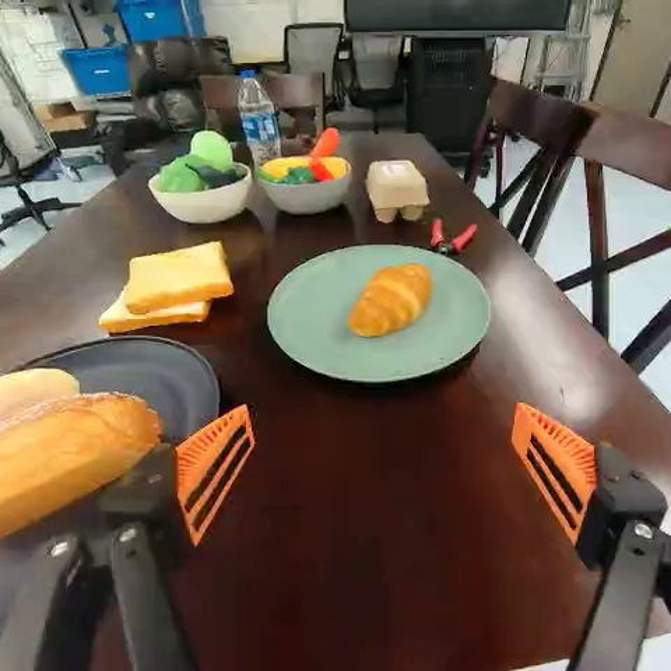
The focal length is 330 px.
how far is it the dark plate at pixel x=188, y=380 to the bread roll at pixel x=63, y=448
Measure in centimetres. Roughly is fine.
Close to 11cm.
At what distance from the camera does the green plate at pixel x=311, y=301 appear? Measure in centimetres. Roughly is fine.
The green plate at pixel x=311, y=301 sits about 40cm away.
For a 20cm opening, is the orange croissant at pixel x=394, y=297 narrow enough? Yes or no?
Yes.
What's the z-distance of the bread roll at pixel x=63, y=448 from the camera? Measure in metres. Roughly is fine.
Roughly 0.21m from the viewpoint.
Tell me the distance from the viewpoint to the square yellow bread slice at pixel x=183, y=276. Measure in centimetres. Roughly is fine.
Depth: 39cm.
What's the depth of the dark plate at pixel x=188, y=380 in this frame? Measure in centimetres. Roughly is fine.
I'd say 31cm.
